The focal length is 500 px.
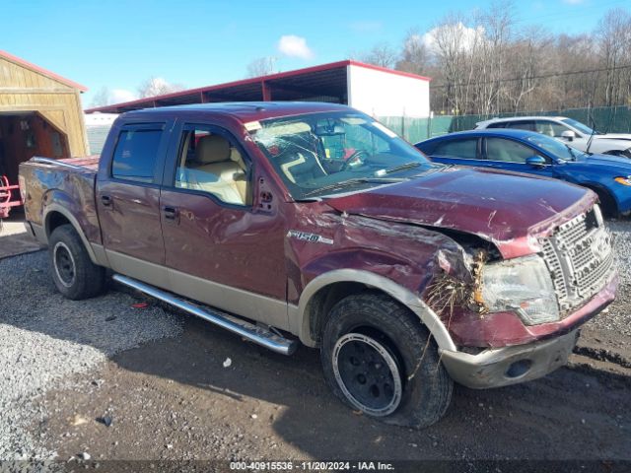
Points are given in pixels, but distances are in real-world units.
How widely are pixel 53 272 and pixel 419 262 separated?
494cm

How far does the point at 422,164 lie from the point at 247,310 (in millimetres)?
1872

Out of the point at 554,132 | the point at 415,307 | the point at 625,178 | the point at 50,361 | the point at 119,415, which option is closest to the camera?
the point at 415,307

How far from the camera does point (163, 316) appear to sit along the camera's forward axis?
205 inches

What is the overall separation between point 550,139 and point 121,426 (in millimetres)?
7791

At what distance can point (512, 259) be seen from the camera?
2652 mm

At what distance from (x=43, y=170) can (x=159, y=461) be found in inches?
167

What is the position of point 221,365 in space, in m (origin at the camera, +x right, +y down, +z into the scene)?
(-0.78, 1.07, 4.12)

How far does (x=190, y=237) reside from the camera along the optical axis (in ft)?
13.2

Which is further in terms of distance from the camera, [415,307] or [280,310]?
[280,310]

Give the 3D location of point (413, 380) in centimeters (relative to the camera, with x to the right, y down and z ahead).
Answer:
(58, 86, 295)

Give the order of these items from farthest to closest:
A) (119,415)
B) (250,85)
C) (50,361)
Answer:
1. (250,85)
2. (50,361)
3. (119,415)

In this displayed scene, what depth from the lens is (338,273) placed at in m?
3.04

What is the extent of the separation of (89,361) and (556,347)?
12.1 feet

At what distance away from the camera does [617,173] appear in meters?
7.38

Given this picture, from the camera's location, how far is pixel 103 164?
4.98 metres

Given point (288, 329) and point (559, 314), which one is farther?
point (288, 329)

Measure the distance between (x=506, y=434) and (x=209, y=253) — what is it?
2.44m

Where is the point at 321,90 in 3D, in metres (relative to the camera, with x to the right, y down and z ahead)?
(0.37, -8.53, 28.83)

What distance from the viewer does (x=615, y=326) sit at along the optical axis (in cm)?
429

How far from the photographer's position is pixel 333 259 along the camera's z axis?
3.09 m

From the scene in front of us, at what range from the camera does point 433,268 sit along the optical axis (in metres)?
2.68
